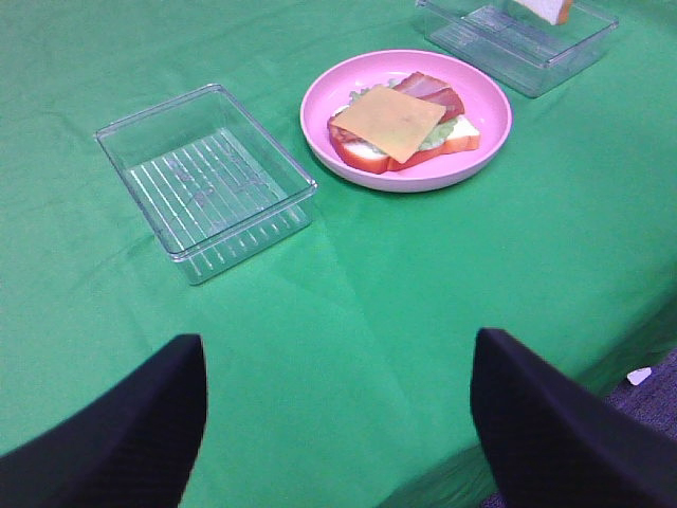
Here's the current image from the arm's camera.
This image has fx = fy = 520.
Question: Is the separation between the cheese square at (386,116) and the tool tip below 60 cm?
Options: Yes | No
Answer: Yes

